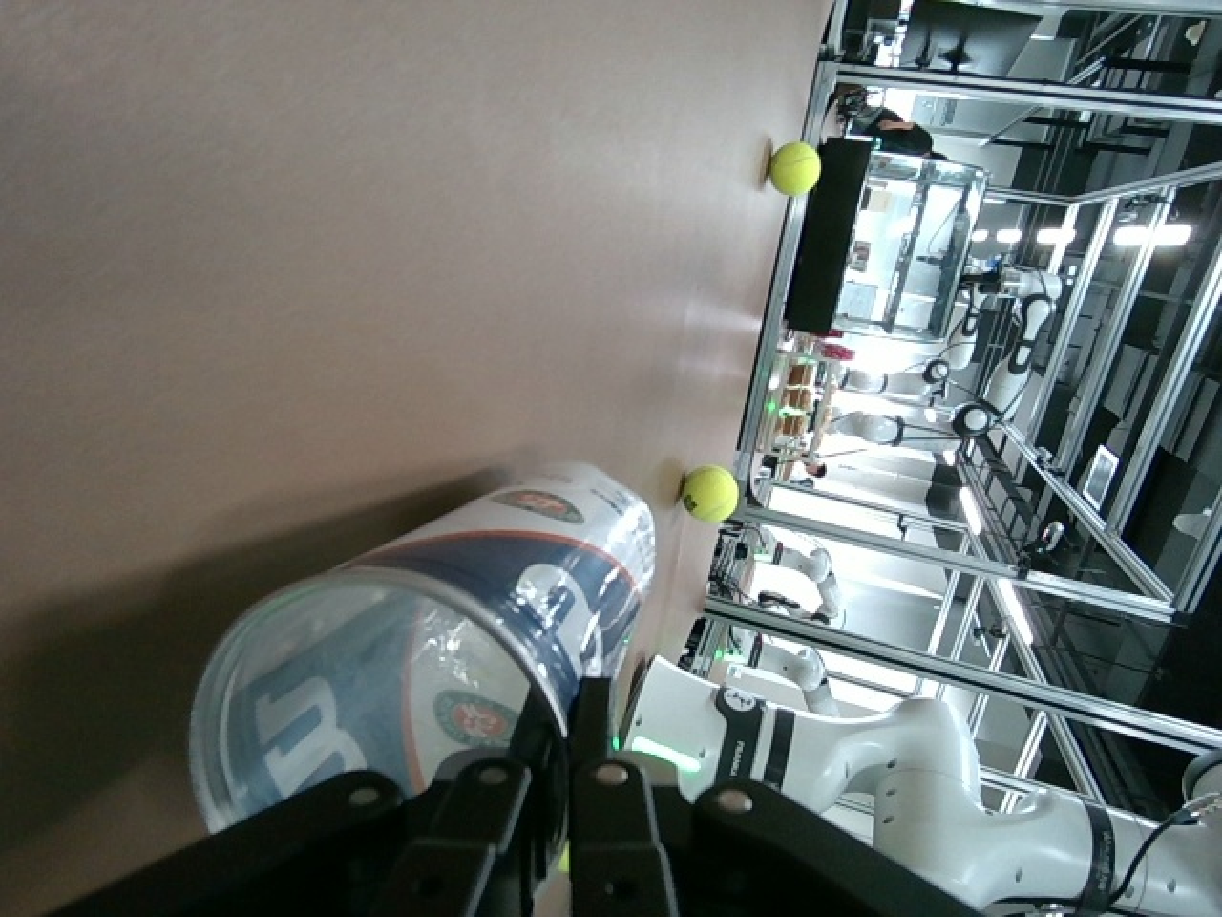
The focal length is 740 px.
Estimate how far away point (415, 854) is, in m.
0.093
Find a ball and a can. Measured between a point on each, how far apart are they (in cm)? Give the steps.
Ball: at (795, 167), depth: about 97.4 cm
Can: at (401, 660), depth: about 20.5 cm
Gap across the image: about 53.8 cm
Depth gap = 97.4 - 20.5 = 76.9 cm
Straight-line distance = sqrt(gap across the image^2 + depth gap^2) = sqrt(53.8^2 + 76.9^2) = 93.9 cm
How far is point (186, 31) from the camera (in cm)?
13.0
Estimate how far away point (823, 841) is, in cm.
10.3
